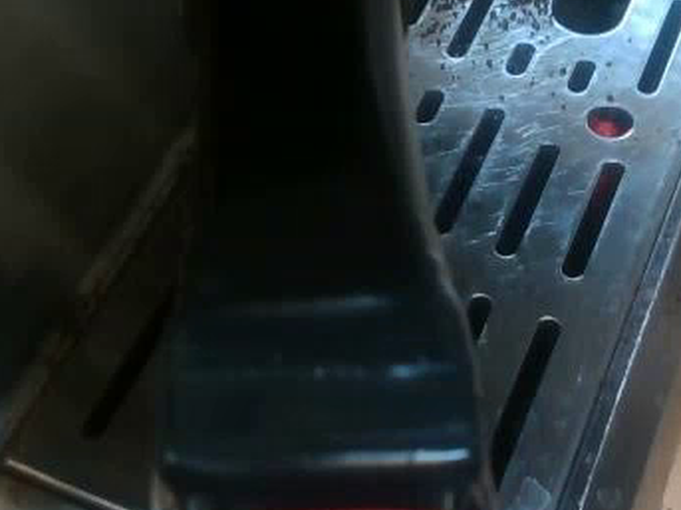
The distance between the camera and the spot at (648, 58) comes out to 12.7 inches.
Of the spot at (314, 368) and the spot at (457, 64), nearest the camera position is the spot at (314, 368).
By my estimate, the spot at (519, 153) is 11.9 inches from the camera.
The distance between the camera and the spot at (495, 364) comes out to 10.3 inches.
